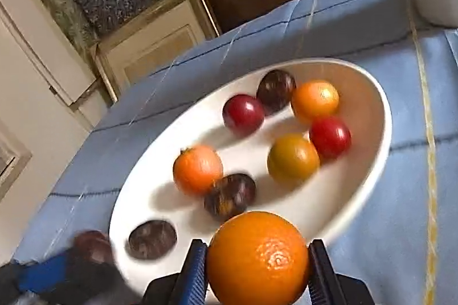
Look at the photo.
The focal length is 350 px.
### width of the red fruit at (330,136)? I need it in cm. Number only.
2.7

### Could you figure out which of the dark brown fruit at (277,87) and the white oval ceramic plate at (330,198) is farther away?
dark brown fruit

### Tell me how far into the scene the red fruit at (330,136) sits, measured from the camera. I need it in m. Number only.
0.247

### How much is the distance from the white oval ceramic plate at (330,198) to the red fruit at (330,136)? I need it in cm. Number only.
4.5

